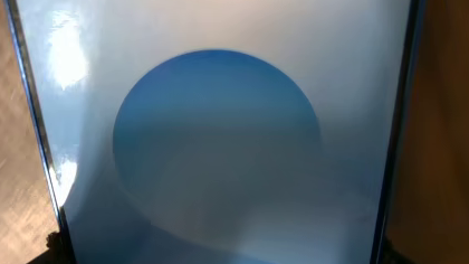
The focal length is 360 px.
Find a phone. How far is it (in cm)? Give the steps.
Position in the image: (216, 50)
Opposite edges: (38, 139), (398, 139)
Size in the image = 398 − 38 = 360 px
Real size ≈ 7.8 cm
Depth = focal length × real size / size in the image = 360 × 7.8 / 360 = 7.8 cm
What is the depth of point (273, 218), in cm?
8.3
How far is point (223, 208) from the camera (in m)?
0.082
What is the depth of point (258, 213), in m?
0.082
